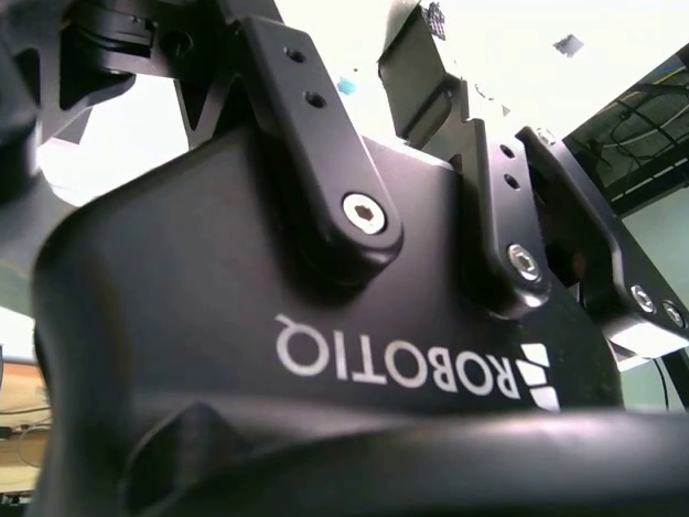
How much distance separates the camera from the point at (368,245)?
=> approx. 7.1 centimeters
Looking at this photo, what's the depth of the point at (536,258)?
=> approx. 9.2 centimeters
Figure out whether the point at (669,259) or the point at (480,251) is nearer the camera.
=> the point at (480,251)
